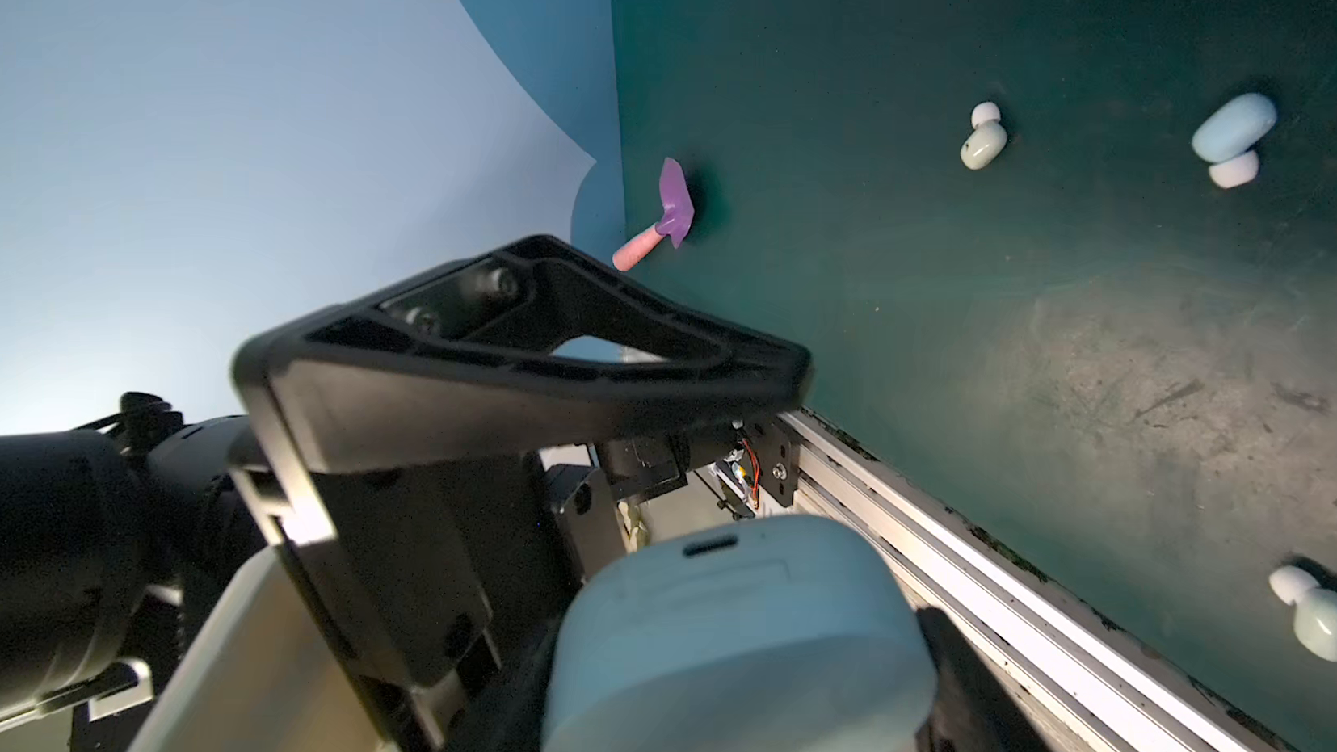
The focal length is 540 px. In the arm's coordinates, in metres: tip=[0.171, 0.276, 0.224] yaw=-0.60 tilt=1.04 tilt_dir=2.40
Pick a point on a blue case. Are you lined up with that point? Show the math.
Blue case: at (745, 625)
Going straight down, the gripper lands at: (1242, 386)
Error right in the picture ~ 0.014 m, ignoring height (the point only appears left of the landing spot because of the viewpoint)
Error up in the picture ~ 0.023 m, ignoring height (the point only appears below the landing spot because of the viewpoint)
Picture right, in the arm's axes = (cos(yaw), sin(yaw)) = (cos(-0.60), sin(-0.60)) = (0.825, -0.565)
Picture up, in the arm's axes = (-sin(yaw), cos(yaw)) = (0.565, 0.825)
Move = error right * picture right + error up * picture up = 0.014 * (0.825, -0.565) + 0.023 * (0.565, 0.825) = (0.025, 0.011) m
New position = tip + move = (0.171, 0.276) + (0.025, 0.011) = (0.196, 0.287) m
Distance to move = sqrt(0.025**2 + 0.011**2) = 0.027 m
Lined up (within 0.02 m)? 0.027 >= 0.02, so no
